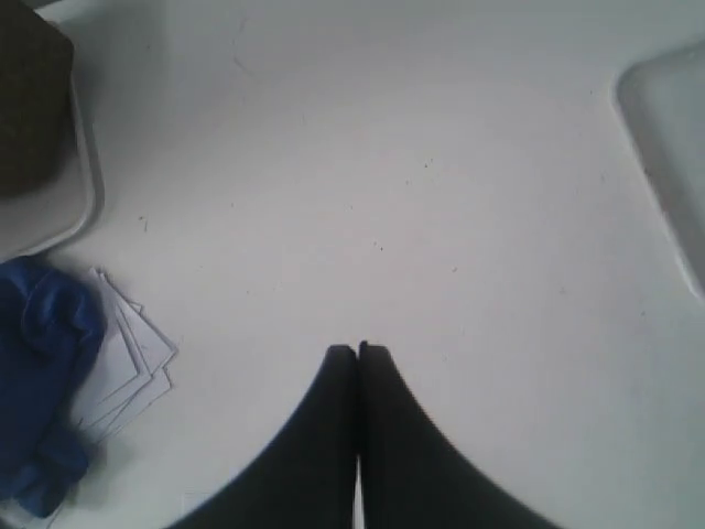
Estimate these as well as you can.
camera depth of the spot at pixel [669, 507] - 0.309 metres
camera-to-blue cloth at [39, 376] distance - 0.424 metres
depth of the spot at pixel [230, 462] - 0.385 metres
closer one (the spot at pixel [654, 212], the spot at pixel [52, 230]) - the spot at pixel [654, 212]
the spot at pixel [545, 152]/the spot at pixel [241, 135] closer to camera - the spot at pixel [545, 152]
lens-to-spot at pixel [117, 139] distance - 0.516 metres
